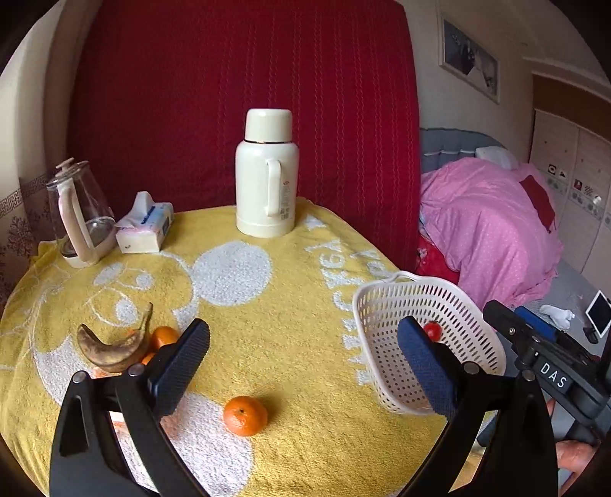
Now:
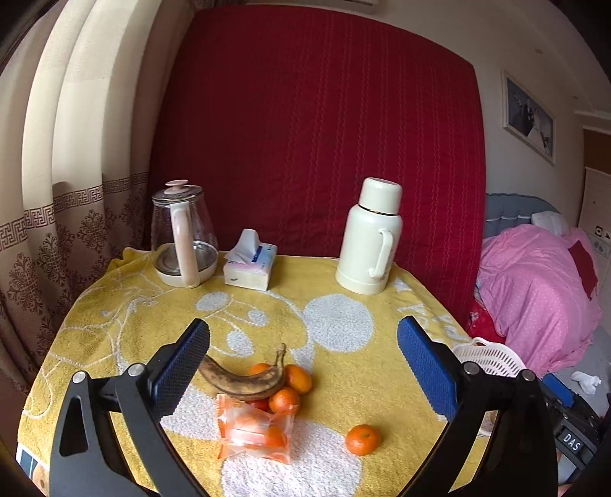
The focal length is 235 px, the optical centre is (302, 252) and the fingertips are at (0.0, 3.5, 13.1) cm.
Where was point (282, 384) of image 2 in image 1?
[145, 350]
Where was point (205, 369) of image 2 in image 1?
[81, 342]
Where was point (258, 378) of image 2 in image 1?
[119, 345]
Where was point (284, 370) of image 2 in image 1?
[149, 334]
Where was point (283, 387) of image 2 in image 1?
[149, 353]
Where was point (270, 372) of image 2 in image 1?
[131, 337]
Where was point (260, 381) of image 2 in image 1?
[121, 348]
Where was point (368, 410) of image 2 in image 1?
[258, 376]
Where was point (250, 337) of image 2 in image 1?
[136, 303]
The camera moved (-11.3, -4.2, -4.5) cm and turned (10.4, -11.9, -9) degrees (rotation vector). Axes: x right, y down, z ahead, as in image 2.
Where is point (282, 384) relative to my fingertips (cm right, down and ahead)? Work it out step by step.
In image 1: (145, 350)
Lens distortion: too large to triangulate
Estimated depth ≈ 24.0 cm
Right of the camera ≈ -2.4 cm
Down from the camera ≈ 15.3 cm
Offset = (right, down, depth) - fingertips = (-2.4, 15.3, 24.0) - (0.0, 3.5, 13.1) = (-2.4, 11.8, 10.9) cm
If I closed now, would that point be between the fingertips? no
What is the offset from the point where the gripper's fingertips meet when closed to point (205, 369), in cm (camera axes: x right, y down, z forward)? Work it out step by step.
In image 1: (81, 342)
Lens distortion: too large to triangulate
Estimated depth ≈ 23.6 cm
Right of the camera ≈ -11.5 cm
Down from the camera ≈ 13.8 cm
Offset = (right, down, depth) - fingertips = (-11.5, 13.8, 23.6) - (0.0, 3.5, 13.1) = (-11.5, 10.3, 10.5) cm
If I closed now, would that point be between the fingertips? no
